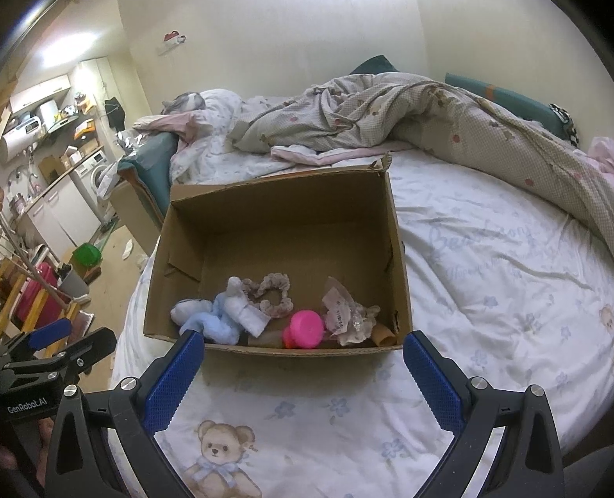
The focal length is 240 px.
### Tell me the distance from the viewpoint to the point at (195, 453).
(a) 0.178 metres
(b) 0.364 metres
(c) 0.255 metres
(a) 0.178 metres

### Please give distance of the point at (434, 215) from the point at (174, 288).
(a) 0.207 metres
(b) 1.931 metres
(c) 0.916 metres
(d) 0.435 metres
(d) 0.435 metres

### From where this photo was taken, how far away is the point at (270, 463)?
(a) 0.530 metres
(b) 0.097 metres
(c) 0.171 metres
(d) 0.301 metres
(c) 0.171 metres

